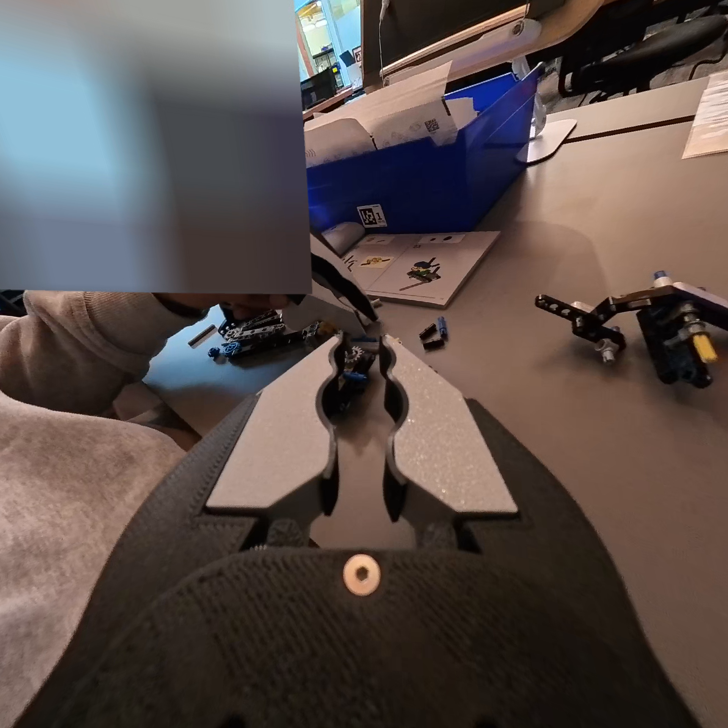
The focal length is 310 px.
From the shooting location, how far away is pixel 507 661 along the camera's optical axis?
0.041 metres

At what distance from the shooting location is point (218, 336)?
1.244 ft

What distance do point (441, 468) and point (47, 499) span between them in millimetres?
221

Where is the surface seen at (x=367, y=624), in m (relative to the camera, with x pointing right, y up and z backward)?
(0.001, -0.038, -0.045)

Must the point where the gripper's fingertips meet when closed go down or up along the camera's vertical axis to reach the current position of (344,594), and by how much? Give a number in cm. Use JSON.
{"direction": "down", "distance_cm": 5.0}

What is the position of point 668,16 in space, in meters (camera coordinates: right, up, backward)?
(1.188, 1.357, -1.191)

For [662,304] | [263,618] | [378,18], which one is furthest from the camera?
[378,18]

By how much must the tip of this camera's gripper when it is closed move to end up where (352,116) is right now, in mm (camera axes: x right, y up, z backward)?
(-13, 252, -176)

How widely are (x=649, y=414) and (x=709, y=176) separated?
10.97 inches

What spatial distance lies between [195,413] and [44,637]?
0.584 feet

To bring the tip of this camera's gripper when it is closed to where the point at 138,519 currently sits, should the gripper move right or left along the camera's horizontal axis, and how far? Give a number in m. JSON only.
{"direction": "left", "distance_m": 0.045}

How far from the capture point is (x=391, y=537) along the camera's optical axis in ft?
0.508

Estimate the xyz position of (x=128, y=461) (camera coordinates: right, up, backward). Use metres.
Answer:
(-0.154, -0.063, -0.199)

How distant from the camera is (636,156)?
0.340 m

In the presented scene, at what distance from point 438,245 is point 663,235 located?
0.186m

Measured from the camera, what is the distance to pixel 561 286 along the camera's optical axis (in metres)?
0.238

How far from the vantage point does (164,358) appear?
0.386 metres

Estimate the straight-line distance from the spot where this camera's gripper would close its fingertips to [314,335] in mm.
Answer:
154

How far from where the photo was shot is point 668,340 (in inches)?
6.24

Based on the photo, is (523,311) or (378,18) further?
(378,18)

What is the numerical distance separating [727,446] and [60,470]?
0.346 meters

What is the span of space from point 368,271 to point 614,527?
0.306 metres

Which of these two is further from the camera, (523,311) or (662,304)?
(523,311)

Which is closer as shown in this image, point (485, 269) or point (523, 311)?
point (523, 311)

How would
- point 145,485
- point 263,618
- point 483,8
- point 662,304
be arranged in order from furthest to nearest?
point 483,8
point 145,485
point 662,304
point 263,618

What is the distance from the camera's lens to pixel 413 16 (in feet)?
1.325

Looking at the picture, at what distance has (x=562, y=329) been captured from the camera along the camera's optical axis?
20.9 centimetres
